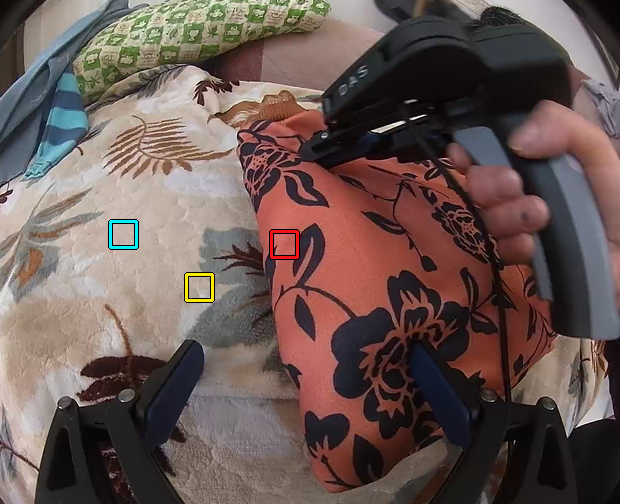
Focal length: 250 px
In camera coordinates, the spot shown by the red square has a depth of 114 mm.
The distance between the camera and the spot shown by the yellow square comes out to 141 mm.
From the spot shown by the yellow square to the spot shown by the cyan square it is 82 mm.
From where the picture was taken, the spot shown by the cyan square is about 151 mm away.
